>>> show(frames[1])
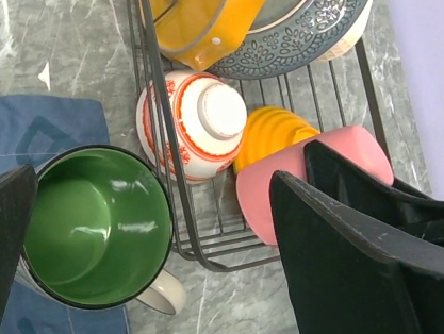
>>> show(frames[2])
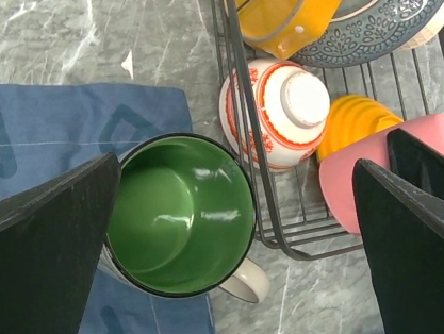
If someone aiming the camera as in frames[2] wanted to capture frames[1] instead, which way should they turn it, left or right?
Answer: right
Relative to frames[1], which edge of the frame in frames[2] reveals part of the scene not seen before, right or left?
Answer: left
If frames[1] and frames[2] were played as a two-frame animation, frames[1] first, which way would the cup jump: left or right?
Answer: right
